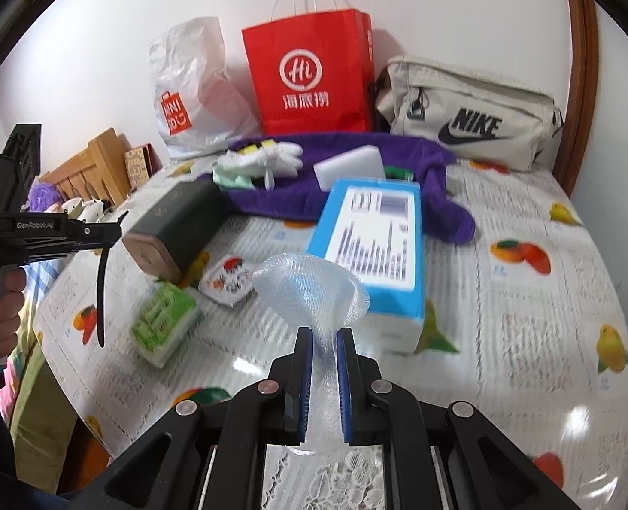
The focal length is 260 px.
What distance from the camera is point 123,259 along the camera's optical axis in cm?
32.6

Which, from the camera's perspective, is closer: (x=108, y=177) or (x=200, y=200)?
(x=200, y=200)

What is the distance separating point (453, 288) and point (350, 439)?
0.664 ft

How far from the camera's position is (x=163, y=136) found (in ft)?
1.738

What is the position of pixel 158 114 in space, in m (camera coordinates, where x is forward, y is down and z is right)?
(0.504, -0.351, -0.387)

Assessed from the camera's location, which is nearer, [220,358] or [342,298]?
[342,298]

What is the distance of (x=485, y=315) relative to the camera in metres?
0.195

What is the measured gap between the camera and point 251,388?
0.245ft

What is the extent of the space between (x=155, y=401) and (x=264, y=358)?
0.111 metres

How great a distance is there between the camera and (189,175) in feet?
1.613

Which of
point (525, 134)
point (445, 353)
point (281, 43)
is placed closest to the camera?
point (445, 353)

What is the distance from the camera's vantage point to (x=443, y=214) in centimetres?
25.7

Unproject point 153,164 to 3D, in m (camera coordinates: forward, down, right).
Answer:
(0.831, -0.352, -0.614)

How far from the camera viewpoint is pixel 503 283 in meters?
0.214

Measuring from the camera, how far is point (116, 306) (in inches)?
10.17

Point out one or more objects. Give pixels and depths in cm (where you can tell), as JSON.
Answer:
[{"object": "white foam net sleeve", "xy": [315, 289]}, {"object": "green packet", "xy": [165, 320], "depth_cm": 20.9}]

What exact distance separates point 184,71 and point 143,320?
1.580 feet

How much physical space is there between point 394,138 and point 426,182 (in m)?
0.150
